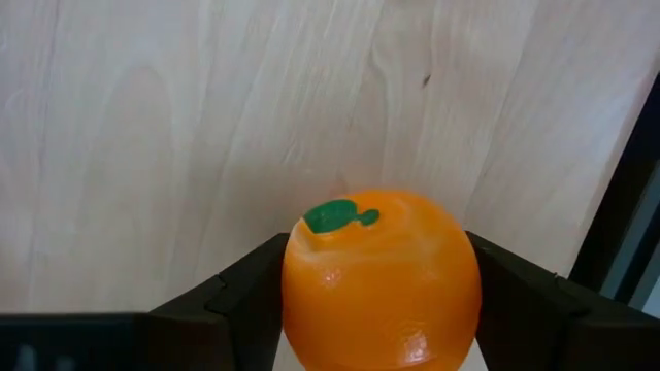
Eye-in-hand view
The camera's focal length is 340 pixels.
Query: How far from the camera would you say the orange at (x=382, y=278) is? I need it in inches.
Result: Looks like 2.6 inches.
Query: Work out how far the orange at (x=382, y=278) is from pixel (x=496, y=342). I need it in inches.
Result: 1.1 inches or so.
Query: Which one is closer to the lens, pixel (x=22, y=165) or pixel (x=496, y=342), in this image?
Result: Pretty sure it's pixel (x=496, y=342).
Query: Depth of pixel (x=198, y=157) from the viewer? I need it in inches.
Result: It's roughly 4.1 inches from the lens.
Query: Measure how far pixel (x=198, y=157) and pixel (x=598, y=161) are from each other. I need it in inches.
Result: I get 5.2 inches.
